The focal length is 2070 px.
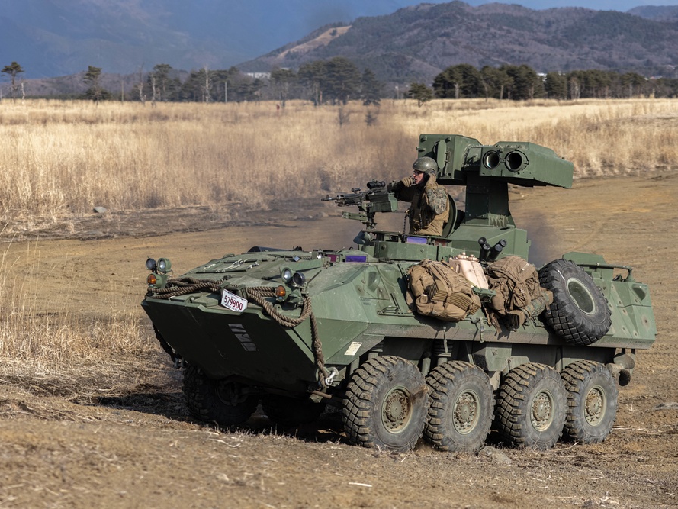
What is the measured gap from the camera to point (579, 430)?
20.1 m

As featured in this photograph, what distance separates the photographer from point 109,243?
38723mm

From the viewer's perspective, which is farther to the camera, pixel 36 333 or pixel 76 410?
pixel 36 333

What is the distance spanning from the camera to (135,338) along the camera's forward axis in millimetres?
25426

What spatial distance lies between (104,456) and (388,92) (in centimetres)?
6695

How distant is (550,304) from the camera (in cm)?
1884

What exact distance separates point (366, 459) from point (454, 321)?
98.2 inches

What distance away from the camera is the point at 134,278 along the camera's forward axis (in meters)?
33.6

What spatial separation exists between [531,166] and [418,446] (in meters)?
3.78

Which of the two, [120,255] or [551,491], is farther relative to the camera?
[120,255]

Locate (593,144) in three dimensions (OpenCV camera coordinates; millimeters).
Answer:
(7073, -3049, 57408)

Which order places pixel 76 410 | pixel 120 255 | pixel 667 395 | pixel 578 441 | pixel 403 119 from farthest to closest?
1. pixel 403 119
2. pixel 120 255
3. pixel 667 395
4. pixel 578 441
5. pixel 76 410

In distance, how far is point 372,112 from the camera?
60.6 meters

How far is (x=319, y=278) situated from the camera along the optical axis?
1654 cm

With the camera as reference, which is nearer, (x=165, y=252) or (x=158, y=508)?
(x=158, y=508)

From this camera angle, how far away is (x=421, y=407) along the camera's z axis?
664 inches

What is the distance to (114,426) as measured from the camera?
15.0m

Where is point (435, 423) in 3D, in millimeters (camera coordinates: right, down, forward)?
(795, 1401, 17113)

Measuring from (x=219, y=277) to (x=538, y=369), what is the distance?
12.0 ft

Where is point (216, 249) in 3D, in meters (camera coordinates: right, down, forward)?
(-2.25, -0.10, 37.98)

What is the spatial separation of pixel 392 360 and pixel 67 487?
550 centimetres

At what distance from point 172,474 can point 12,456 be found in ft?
3.33

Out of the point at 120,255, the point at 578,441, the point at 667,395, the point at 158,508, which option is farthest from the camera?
the point at 120,255
